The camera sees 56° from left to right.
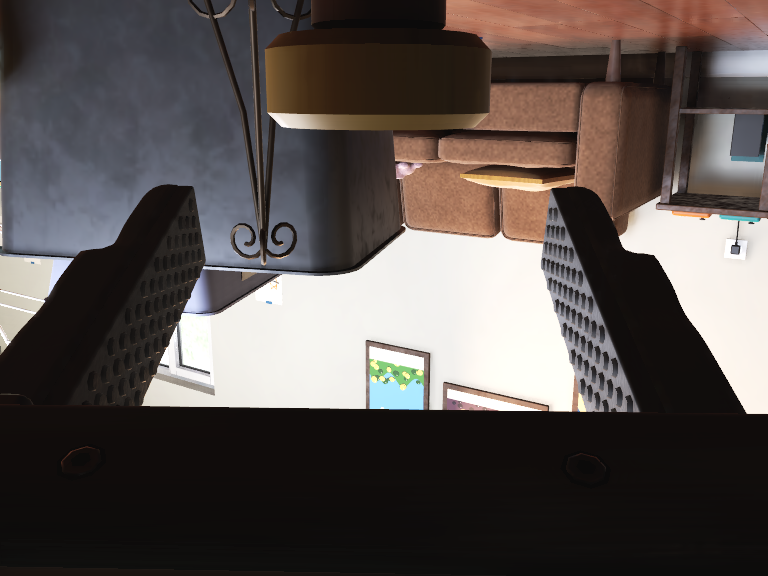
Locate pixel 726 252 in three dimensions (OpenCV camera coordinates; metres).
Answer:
(1.459, -0.151, 3.048)

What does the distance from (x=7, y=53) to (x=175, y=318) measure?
109.0 centimetres

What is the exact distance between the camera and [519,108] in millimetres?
2500

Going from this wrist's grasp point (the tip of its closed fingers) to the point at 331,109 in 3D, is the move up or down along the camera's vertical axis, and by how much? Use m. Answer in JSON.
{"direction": "up", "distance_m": 0.033}

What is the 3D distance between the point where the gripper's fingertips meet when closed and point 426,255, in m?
3.690

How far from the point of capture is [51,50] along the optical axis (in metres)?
1.026

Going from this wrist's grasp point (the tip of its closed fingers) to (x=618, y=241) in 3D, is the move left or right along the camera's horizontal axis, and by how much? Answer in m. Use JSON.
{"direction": "right", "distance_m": 0.048}

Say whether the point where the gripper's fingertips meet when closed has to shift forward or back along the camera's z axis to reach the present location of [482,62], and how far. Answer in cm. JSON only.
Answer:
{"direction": "forward", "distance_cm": 3.7}

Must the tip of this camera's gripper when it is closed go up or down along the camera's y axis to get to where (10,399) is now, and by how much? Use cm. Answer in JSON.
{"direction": "down", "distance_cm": 2.9}

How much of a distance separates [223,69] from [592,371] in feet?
3.084

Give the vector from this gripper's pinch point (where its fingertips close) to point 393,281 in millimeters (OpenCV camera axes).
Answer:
(56, -22, 3828)

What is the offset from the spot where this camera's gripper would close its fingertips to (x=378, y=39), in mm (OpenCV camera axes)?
(1, -49, 20)

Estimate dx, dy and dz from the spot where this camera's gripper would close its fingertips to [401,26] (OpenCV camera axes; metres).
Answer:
(0.008, -0.058, 0.034)

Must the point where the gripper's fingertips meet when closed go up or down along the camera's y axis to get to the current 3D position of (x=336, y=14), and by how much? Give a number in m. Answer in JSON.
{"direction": "up", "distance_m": 0.061}

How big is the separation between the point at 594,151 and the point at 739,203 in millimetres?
781

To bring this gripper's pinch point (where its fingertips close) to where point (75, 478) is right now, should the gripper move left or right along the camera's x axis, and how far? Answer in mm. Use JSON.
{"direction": "left", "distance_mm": 27}

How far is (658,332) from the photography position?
110mm

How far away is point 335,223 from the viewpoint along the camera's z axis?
3.241 ft

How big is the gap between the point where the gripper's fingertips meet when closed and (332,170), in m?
0.828

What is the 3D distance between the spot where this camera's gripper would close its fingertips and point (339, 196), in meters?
0.834
